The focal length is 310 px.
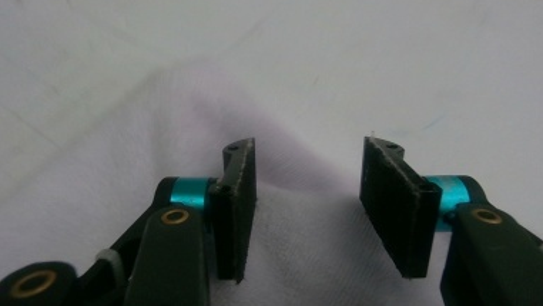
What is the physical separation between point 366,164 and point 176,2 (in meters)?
0.194

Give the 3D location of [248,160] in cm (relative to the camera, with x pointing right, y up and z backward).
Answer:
(-0.7, -0.2, -9.5)

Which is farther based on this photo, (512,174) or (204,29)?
(204,29)

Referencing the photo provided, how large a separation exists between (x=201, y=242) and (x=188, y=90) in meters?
0.139

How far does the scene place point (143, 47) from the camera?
20.2cm

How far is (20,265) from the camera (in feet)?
0.438

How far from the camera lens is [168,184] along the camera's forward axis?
82 millimetres

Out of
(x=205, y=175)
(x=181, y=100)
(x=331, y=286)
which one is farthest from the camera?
(x=181, y=100)

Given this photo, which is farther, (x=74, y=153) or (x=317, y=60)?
(x=317, y=60)

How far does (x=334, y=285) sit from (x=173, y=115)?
121mm

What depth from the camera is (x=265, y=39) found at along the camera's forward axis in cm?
20.9

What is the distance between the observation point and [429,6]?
23.2 cm

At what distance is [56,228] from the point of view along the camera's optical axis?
0.141m

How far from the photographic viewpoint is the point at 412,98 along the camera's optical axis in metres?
0.185

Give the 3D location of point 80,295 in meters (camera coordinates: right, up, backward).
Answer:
(-0.034, -0.025, -0.055)

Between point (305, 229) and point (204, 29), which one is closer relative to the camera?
point (305, 229)

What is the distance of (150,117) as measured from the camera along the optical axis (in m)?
0.174

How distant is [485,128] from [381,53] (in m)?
0.078

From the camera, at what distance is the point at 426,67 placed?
0.199 m

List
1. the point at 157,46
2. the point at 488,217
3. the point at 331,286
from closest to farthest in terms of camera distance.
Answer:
the point at 488,217, the point at 331,286, the point at 157,46

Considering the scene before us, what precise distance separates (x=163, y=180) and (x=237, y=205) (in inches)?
0.93

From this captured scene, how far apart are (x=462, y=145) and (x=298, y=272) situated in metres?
0.115

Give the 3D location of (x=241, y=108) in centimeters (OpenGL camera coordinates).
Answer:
(-1.7, 2.5, -17.8)
